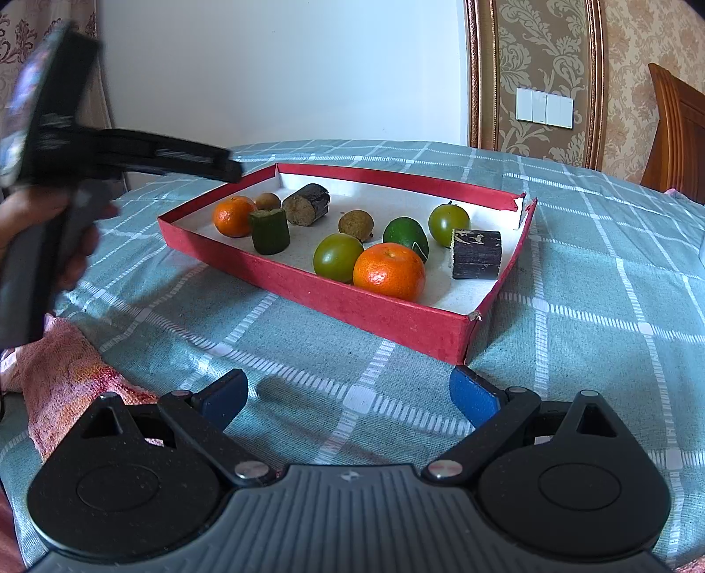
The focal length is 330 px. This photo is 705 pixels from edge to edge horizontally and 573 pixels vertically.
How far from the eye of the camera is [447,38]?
26.14 inches

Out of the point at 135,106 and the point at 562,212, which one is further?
the point at 135,106

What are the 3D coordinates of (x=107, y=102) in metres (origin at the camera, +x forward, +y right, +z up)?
(0.841, -0.927, 0.735)

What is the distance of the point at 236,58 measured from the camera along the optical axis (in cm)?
76.6

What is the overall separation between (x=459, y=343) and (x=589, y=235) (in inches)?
9.77

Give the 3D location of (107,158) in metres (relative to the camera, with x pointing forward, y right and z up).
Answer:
(0.138, -0.137, 0.077)

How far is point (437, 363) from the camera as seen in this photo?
16.8cm

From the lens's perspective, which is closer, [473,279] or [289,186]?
[473,279]

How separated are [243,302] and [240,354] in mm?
51

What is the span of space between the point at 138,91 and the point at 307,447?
128.2 centimetres

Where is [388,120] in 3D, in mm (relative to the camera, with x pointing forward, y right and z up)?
(838, 111, 489)

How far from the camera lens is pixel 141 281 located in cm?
26.6

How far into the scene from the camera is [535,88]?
63.0 centimetres

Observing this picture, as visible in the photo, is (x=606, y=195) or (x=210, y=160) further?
(x=606, y=195)

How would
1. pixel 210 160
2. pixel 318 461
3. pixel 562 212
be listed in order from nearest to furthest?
pixel 318 461, pixel 210 160, pixel 562 212

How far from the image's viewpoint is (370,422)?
143 mm

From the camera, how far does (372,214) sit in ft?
1.049

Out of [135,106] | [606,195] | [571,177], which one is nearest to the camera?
[606,195]

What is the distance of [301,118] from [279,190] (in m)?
0.592

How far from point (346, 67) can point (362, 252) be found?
81.9cm

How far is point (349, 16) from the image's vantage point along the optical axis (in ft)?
2.183

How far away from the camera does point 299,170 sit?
39.9 centimetres

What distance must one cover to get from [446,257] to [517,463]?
211 mm
